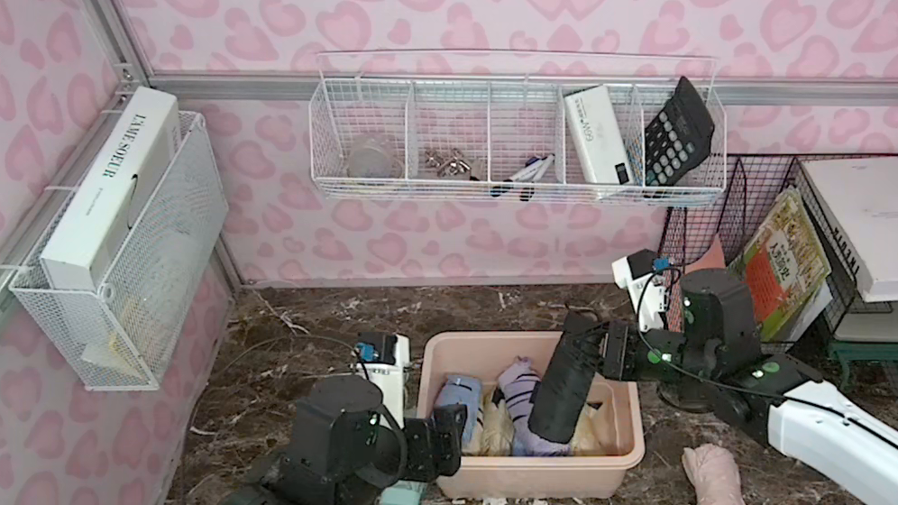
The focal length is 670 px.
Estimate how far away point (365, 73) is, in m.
0.961
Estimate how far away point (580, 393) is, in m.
0.807
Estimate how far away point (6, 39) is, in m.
0.741
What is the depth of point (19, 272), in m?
0.702
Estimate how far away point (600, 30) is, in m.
0.933
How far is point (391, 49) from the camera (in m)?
0.947
